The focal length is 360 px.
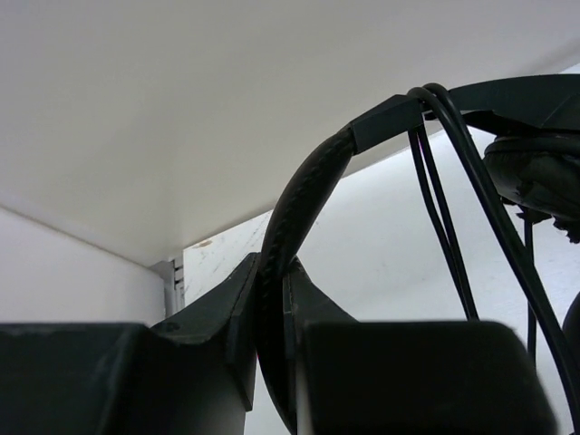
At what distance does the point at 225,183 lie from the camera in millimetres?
588

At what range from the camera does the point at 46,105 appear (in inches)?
16.09

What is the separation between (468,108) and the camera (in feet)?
0.387

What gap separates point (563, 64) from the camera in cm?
51.8

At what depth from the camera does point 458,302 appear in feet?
1.500

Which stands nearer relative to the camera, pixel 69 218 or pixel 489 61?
pixel 489 61

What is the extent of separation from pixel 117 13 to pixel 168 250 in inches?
18.65

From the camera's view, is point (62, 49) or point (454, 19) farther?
point (454, 19)

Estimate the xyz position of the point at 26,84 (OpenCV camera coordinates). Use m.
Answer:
(-0.291, -0.151, 0.384)

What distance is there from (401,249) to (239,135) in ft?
0.942

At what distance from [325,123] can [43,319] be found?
1.699 feet

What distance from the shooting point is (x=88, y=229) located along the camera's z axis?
61.8cm

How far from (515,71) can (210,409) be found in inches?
24.50

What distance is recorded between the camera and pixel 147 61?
1.275 ft

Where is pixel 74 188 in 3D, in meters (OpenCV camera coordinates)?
(-0.327, -0.051, 0.529)

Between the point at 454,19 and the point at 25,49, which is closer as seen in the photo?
the point at 25,49

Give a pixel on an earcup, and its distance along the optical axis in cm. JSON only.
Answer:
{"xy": [535, 172], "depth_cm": 11.7}

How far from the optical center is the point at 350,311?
0.519m

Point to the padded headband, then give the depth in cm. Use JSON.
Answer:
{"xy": [299, 204], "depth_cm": 10.7}
